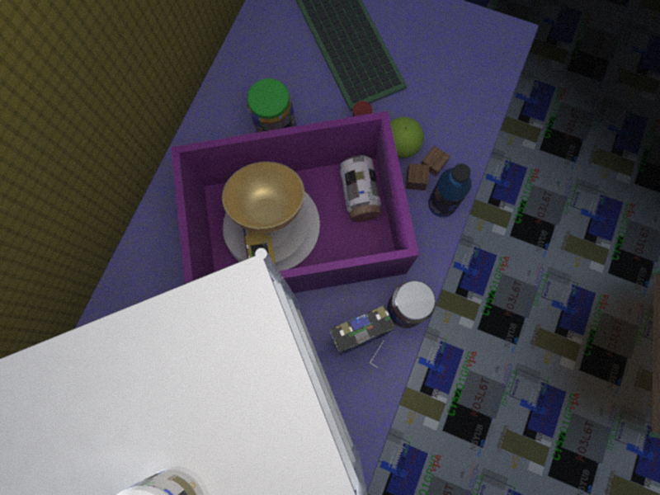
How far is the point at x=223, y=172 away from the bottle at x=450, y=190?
~428 millimeters
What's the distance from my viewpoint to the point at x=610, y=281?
I'd say 1867 millimeters.
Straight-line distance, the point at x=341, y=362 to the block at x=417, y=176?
It comes to 385 millimeters.
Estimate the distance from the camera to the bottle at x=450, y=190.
Looks like 893 millimeters.
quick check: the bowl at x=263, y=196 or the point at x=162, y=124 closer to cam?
The nearer one is the bowl at x=263, y=196.
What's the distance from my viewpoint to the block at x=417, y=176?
That's 996 millimeters.
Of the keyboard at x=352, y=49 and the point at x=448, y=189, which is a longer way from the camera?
Looks like the keyboard at x=352, y=49.
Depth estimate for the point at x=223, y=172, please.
Around 988 millimeters.
